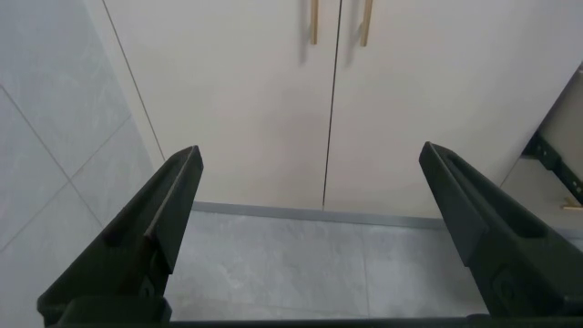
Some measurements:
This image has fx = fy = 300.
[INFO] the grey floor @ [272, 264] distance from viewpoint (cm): 83.7
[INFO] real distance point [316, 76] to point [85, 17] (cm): 40.6
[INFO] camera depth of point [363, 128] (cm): 63.1
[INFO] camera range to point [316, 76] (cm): 55.9
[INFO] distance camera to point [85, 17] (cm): 50.3
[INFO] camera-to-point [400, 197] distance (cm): 76.4
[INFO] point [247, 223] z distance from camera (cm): 92.5
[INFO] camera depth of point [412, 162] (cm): 68.1
